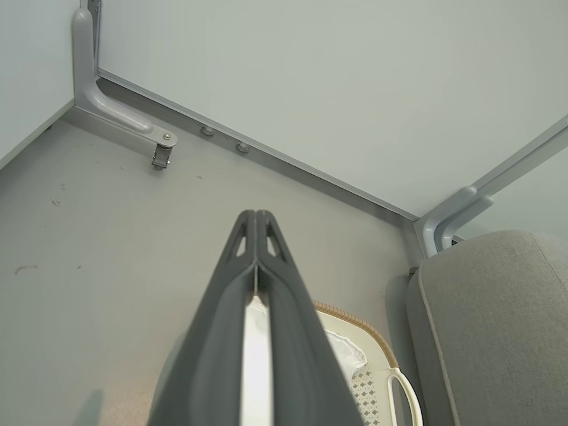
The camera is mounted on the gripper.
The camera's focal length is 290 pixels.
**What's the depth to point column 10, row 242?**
0.418 m.

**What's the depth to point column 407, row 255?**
0.937 m.

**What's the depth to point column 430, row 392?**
0.564 m.

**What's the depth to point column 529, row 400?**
0.420 m.

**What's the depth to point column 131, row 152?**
0.666 m.

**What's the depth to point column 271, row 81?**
0.669 m.

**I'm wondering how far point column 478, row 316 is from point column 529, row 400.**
Approximately 0.143 m.

